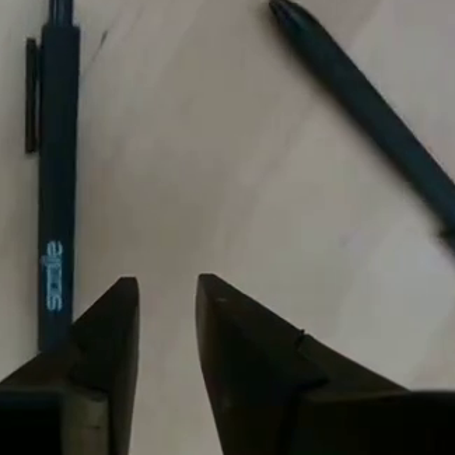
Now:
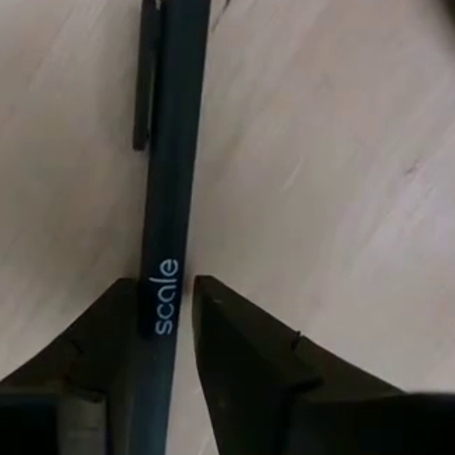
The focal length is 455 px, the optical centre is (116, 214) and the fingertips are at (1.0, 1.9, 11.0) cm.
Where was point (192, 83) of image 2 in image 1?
[67, 106]
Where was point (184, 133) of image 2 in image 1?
[64, 143]
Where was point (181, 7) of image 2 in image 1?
[54, 47]
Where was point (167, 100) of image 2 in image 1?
[51, 113]
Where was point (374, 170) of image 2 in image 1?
[239, 169]
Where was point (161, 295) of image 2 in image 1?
[49, 273]
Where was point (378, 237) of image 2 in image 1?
[250, 225]
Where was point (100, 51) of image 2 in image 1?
[0, 78]
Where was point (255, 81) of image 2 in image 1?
[130, 98]
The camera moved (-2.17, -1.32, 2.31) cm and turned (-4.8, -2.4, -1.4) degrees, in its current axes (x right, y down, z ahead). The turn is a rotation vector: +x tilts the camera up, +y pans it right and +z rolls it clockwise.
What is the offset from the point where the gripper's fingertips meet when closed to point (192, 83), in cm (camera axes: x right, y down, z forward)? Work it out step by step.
Same point in image 1: (67, 106)
Lens distortion: small
With the camera's turn undone = (67, 106) rotated by (4.8, 2.4, 1.4) degrees = (88, 64)
Shift in x = 88 - 192 = -104 px
Pixels from centre = 88 - 116 = -28 px
Depth = (focal length × move right - pixels from centre × move ahead) / shift = (455 × (-2.17) - (-28) × 2.31) / (-104) = (-987.35 - (-64.68)) / (-104) = -922.67 / (-104) = 8.9 cm
Right of the camera = (x - centre x) × depth / focal length = (192 - 116) × 8.9 / 455 = 1.5 cm
Down from the camera = (y - centre y) × depth / focal length = (83 - 214) × 8.9 / 455 = -2.6 cm
Offset = (right, down, depth) - fingertips = (1.5, -2.6, 8.9) - (1.0, 1.9, 11.0) = (0.5, -4.5, -2.1) cm
Between the fingers? no
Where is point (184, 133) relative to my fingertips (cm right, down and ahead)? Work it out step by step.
Same point in image 1: (64, 143)
Lens distortion: small
With the camera's turn undone = (64, 143) rotated by (4.8, 2.4, 1.4) degrees = (85, 103)
Shift in x = 85 - 184 = -99 px
Pixels from centre = 85 - 116 = -31 px
Depth = (focal length × move right - pixels from centre × move ahead) / shift = (455 × (-2.17) - (-31) × 2.31) / (-99) = (-987.35 - (-71.61)) / (-99) = -915.74 / (-99) = 9.2 cm
Right of the camera = (x - centre x) × depth / focal length = (184 - 116) × 9.2 / 455 = 1.4 cm
Down from the camera = (y - centre y) × depth / focal length = (133 - 214) × 9.2 / 455 = -1.6 cm
Offset = (right, down, depth) - fingertips = (1.4, -1.6, 9.2) - (1.0, 1.9, 11.0) = (0.4, -3.5, -1.8) cm
Between the fingers? no
